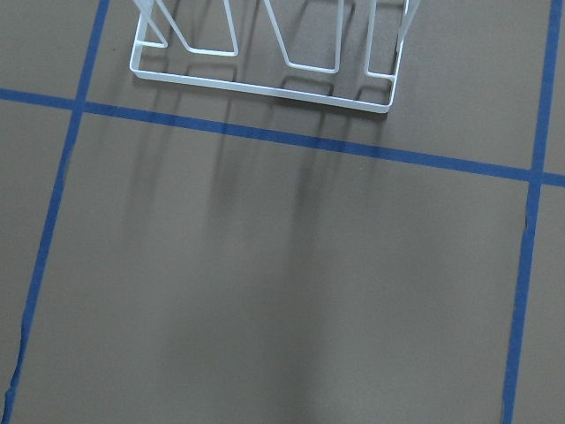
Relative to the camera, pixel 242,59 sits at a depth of 36 centimetres.
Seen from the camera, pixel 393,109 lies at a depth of 35 centimetres.
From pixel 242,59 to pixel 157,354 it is 26 centimetres.
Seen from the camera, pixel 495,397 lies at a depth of 32 centimetres.
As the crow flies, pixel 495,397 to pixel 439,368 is 5 centimetres.
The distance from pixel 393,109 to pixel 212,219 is 18 centimetres.
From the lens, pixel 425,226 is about 34 centimetres away.
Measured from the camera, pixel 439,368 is 32 centimetres away.
